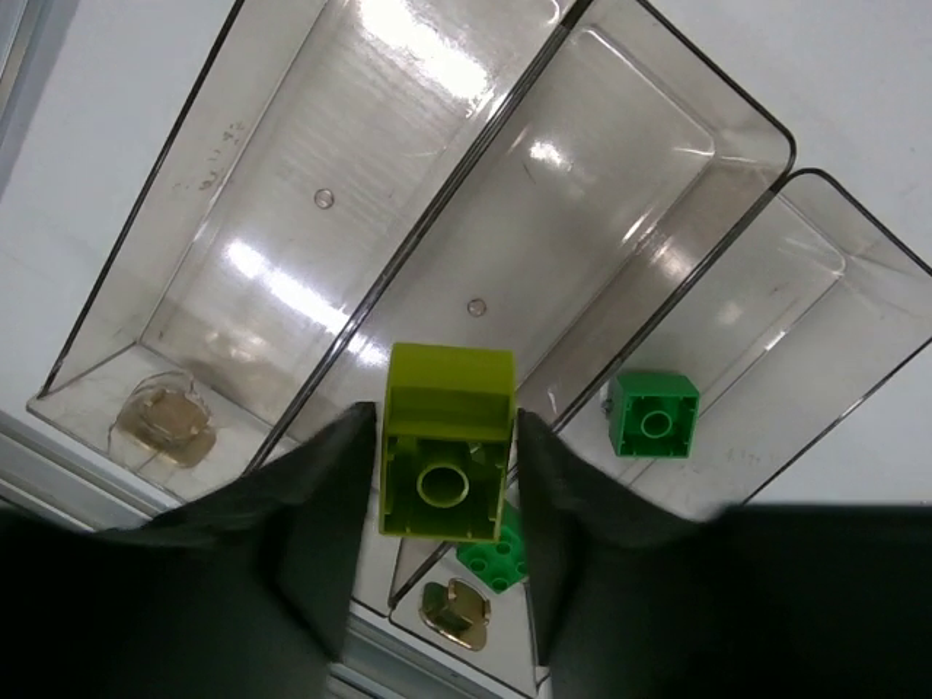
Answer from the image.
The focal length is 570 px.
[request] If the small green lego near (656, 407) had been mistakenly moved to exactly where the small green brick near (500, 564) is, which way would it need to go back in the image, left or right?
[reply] Right
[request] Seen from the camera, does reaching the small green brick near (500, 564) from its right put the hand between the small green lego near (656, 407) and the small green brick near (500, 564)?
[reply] Yes
